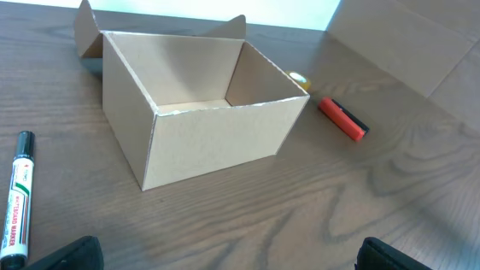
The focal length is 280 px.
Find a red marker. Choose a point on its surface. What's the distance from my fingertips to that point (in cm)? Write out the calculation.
Where the fingertips would meet: pixel (224, 252), depth ≈ 9.5 cm
Red marker: pixel (354, 127), depth ≈ 48.2 cm
Forward = object depth − fingertip depth = 48.2 − 9.5 = 38.7 cm
Right of the fingertips ≈ 22.1 cm
Down from the fingertips ≈ -8.0 cm
Distance = √(forward² + right² + down²) = √(38.7² + 22.1² + (-8.0)²) = 45.3 cm
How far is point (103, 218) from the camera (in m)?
0.246
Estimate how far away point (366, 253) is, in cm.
9.0
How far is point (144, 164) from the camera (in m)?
0.256
